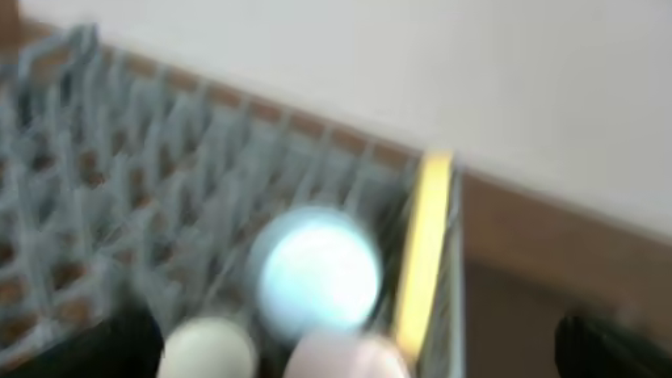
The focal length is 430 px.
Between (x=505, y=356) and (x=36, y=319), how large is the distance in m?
0.436

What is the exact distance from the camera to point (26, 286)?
0.366 m

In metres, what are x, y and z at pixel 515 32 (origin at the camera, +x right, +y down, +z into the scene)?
(0.249, -0.218, 0.572)

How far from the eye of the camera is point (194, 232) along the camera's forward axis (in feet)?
1.457

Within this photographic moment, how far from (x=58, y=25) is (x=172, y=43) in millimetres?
189

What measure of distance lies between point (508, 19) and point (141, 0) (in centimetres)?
53.5

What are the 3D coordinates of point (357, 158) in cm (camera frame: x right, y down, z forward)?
(3.1, -4.3, 59.3)

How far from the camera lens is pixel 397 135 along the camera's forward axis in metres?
0.709

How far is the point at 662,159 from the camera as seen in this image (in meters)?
0.650

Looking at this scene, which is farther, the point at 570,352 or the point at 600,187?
the point at 600,187

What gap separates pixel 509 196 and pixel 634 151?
0.207 meters

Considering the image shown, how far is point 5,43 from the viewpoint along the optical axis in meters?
0.627

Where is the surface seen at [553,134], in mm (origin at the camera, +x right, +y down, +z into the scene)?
(346, -87, 657)

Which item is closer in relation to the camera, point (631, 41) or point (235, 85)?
point (631, 41)

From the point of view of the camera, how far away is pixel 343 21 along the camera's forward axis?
1.986ft

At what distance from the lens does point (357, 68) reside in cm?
64.7

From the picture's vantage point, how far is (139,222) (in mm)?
432

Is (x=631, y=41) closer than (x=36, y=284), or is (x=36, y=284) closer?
(x=36, y=284)

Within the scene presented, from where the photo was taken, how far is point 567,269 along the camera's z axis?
58.5 cm

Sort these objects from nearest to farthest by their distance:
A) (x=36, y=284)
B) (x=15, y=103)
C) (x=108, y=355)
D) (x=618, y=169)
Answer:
(x=108, y=355)
(x=36, y=284)
(x=15, y=103)
(x=618, y=169)

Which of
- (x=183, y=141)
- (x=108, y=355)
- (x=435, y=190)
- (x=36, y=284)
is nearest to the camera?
(x=108, y=355)

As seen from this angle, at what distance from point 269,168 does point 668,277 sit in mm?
632

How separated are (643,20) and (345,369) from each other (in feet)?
1.915
